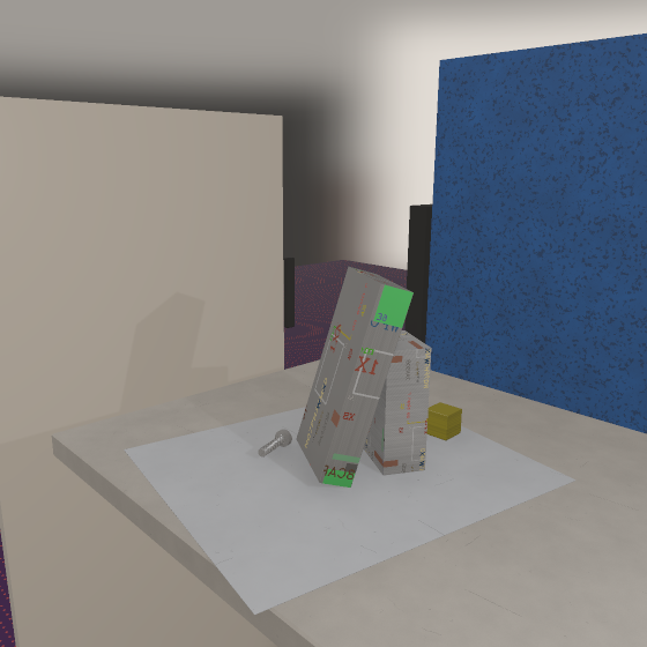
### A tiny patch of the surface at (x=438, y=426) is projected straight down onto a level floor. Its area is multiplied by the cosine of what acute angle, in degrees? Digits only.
90

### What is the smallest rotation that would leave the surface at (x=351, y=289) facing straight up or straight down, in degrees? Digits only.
73

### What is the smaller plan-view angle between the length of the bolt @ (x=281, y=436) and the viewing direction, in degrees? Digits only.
29

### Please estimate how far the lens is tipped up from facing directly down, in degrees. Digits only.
76

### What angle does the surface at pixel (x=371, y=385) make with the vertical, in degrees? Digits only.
0

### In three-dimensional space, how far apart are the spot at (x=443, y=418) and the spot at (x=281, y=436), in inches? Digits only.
7.4

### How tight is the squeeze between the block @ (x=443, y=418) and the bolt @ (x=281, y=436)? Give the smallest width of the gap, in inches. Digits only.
6.3

